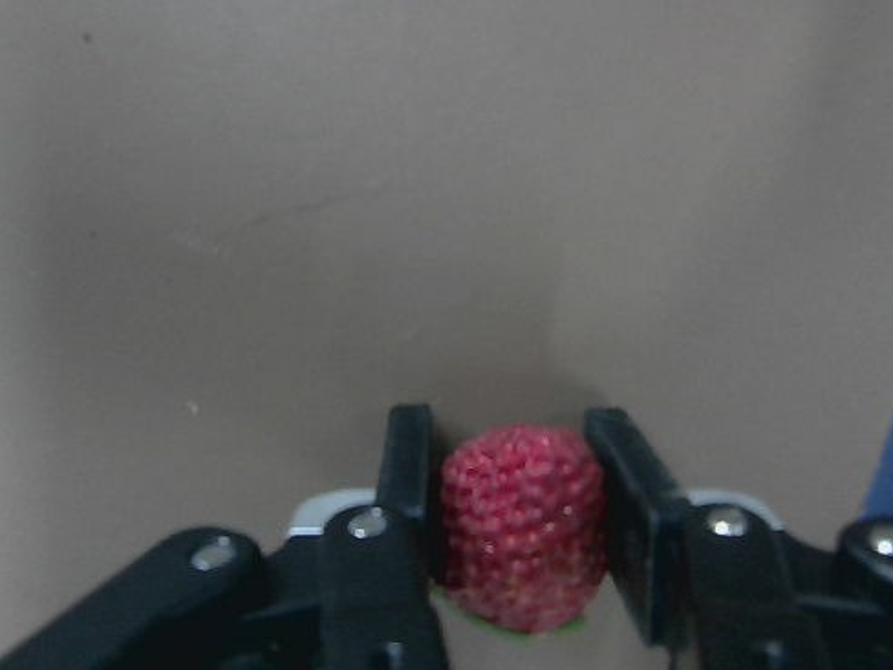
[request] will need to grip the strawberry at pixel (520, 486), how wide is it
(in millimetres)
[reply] 24
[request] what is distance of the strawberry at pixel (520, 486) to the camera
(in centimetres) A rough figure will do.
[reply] 13
